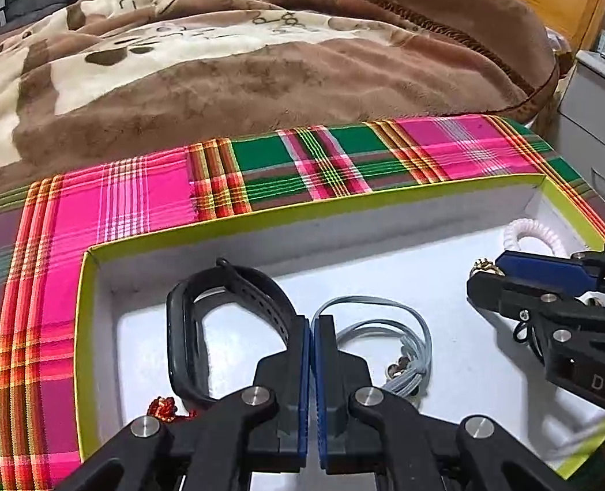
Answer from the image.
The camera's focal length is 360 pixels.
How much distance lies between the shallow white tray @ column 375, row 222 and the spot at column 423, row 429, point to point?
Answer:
about 12.5 centimeters
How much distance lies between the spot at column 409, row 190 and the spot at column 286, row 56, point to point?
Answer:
about 44.1 centimeters
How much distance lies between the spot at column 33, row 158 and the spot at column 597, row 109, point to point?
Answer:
about 103.3 centimeters
